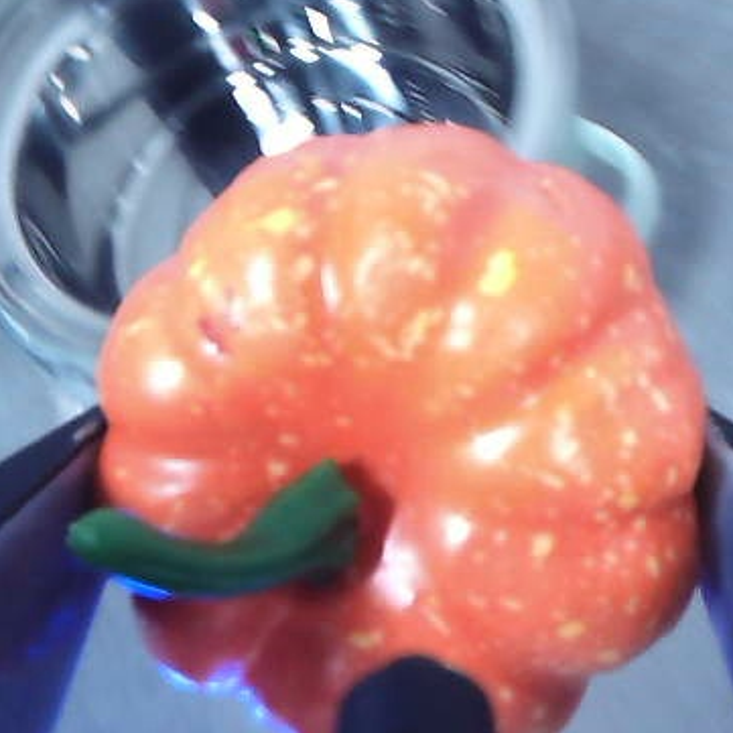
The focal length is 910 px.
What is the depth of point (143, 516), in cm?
9.5
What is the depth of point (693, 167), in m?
0.449
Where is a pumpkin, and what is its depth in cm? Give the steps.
Location: (417, 411)
Edge pixels: (108, 429), (701, 429)
Size in pixels = 701 − 108 = 593 px
Actual size ≈ 6.4 cm
Depth = focal length × actual size / size in pixels = 910 × 6.4 / 593 = 9.8 cm
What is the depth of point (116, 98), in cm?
43.0
